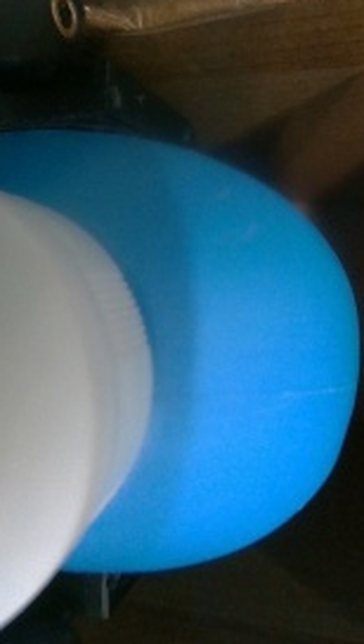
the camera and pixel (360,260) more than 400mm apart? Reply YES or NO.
NO
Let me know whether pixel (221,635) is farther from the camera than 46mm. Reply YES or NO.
YES
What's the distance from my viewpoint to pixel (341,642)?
Roughly 90mm.
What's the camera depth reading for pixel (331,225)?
It's roughly 204mm from the lens.
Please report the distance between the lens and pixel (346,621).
Its depth is about 90mm.
